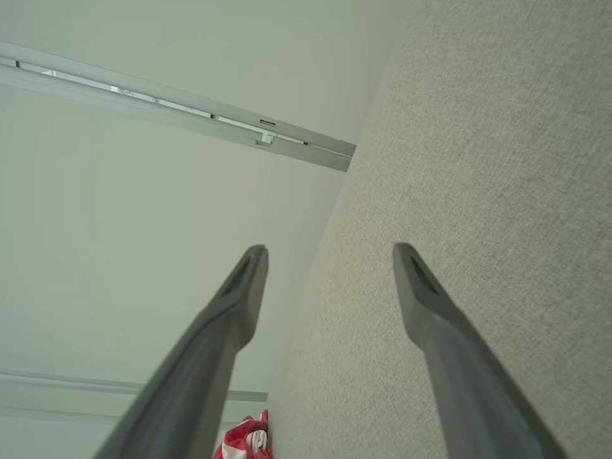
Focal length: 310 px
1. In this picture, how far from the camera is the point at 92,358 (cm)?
99 cm
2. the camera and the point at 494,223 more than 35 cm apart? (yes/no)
no
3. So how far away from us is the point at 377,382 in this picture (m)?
0.26 m
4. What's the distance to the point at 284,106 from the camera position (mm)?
690 mm
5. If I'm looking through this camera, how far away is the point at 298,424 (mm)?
412 mm
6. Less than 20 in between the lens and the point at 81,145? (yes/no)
no
